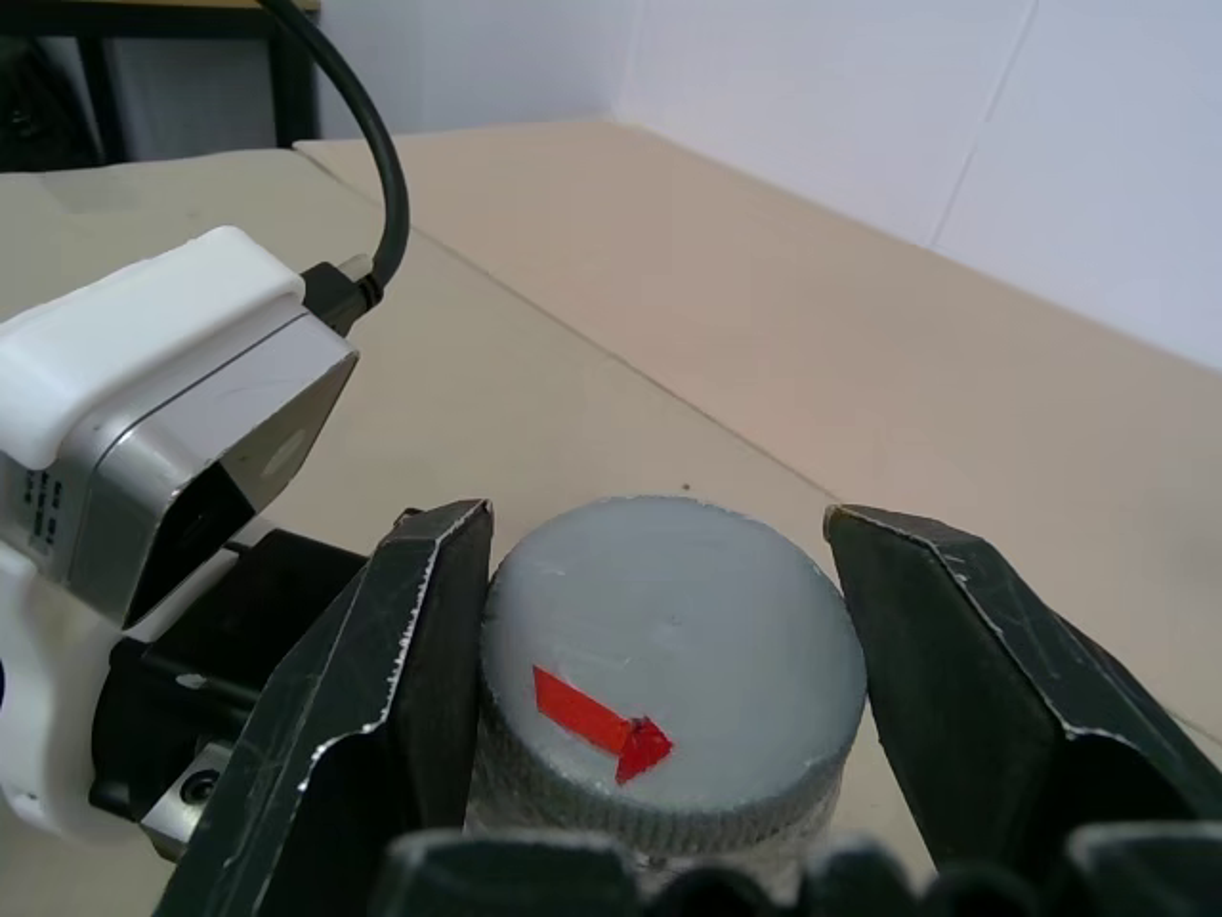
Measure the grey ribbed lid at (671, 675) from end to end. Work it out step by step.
Physical size ≈ 4.2 cm
Endpoints: (484, 675), (863, 675)
Size in pixels = 863 − 484 = 379 px
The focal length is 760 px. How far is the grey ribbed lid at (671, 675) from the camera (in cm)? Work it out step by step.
Depth = focal length × physical size ÷ size in pixels = 760 × 4.2 ÷ 379 = 8.4 cm
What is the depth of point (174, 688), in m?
0.118
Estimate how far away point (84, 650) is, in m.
0.117
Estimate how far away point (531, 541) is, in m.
0.096
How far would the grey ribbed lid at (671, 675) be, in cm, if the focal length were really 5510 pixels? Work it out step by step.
Depth = focal length × physical size ÷ size in pixels = 5510 × 4.2 ÷ 379 = 61.1 cm
